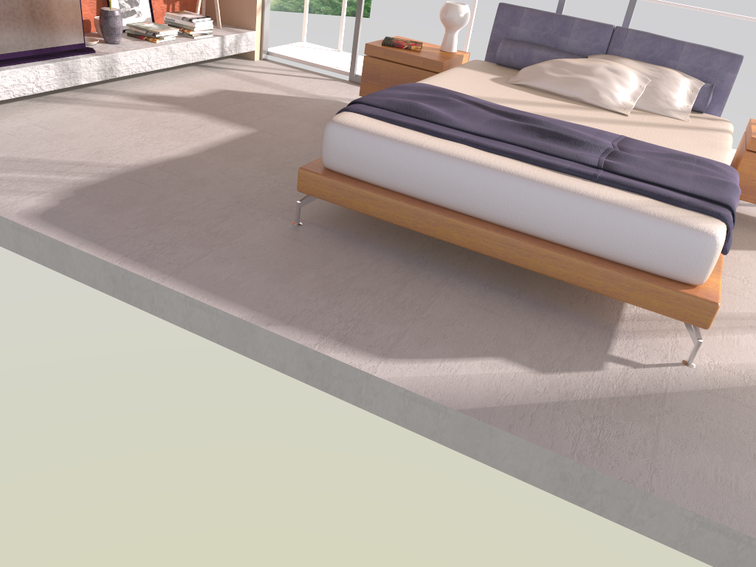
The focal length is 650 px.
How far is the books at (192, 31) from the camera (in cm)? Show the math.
Edges: (168, 25), (213, 32)
Physical size ≈ 38.7 cm
Size in pixels = √((213 - 168)² + (32 - 25)²) = 46 px
Depth = focal length × physical size / size in pixels = 650 × 38.7 / 46 = 546.8 cm
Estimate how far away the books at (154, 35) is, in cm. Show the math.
Edges: (126, 32), (174, 38)
Physical size ≈ 39.5 cm
Size in pixels = √((174 - 126)² + (38 - 32)²) = 48 px
Depth = focal length × physical size / size in pixels = 650 × 39.5 / 48 = 534.9 cm
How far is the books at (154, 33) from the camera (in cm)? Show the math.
Edges: (127, 28), (178, 31)
Physical size ≈ 40.8 cm
Size in pixels = √((178 - 127)² + (31 - 28)²) = 51 px
Depth = focal length × physical size / size in pixels = 650 × 40.8 / 51 = 520.0 cm
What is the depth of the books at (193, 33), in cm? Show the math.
Edges: (178, 33), (212, 34)
Physical size ≈ 29.8 cm
Size in pixels = √((212 - 178)² + (34 - 33)²) = 34 px
Depth = focal length × physical size / size in pixels = 650 × 29.8 / 34 = 569.7 cm
